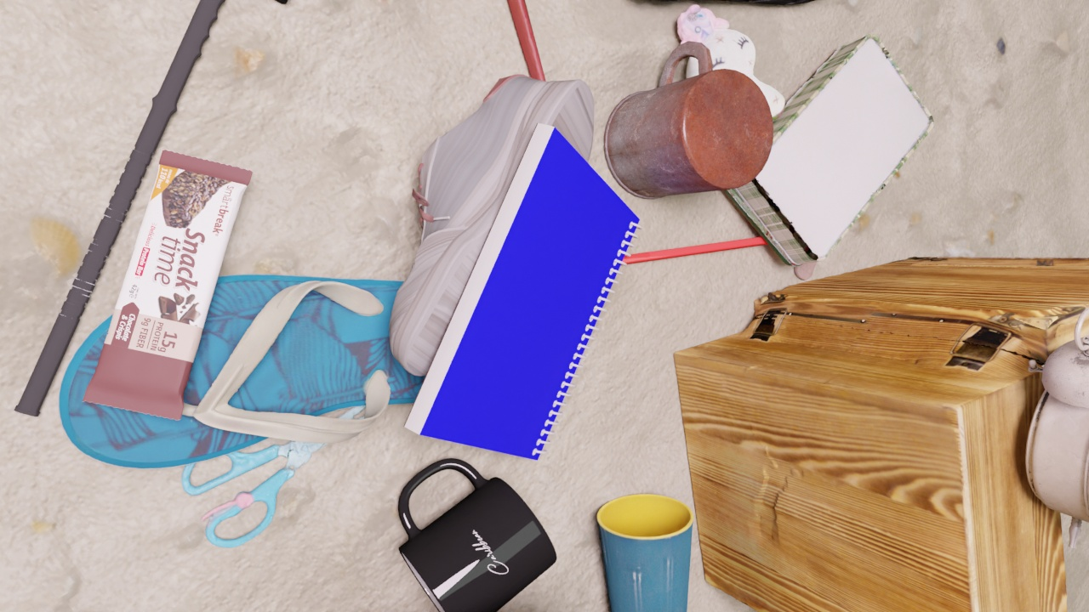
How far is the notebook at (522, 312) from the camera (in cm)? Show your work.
Opposite edges: (560, 132), (430, 438)
True size across the view: about 23.8 cm
Apparent size = sqrt((560 - 430)^2 + (438 - 132)^2) = 332 px
Focal length: about 780 px
Depth = focal length * true size / apparent size = 780 * 23.8 / 332 = 55.9 cm
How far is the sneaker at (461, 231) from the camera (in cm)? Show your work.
Opposite edges: (588, 86), (390, 350)
True size across the view: about 23.0 cm
Apparent size = sqrt((588 - 390)^2 + (350 - 86)^2) = 330 px
Depth = focal length * true size / apparent size = 780 * 23.0 / 330 = 54.4 cm
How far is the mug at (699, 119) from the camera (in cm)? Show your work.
Opposite edges: (605, 129), (773, 128)
True size across the view: about 13.2 cm
Apparent size = sqrt((773 - 605)^2 + (129 - 128)^2) = 168 px
Depth = focal length * true size / apparent size = 780 * 13.2 / 168 = 61.3 cm
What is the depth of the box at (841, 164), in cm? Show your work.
Opposite edges: (897, 68), (758, 233)
True size across the view: about 19.6 cm
Apparent size = sqrt((897 - 758)^2 + (233 - 68)^2) = 216 px
Depth = focal length * true size / apparent size = 780 * 19.6 / 216 = 70.8 cm
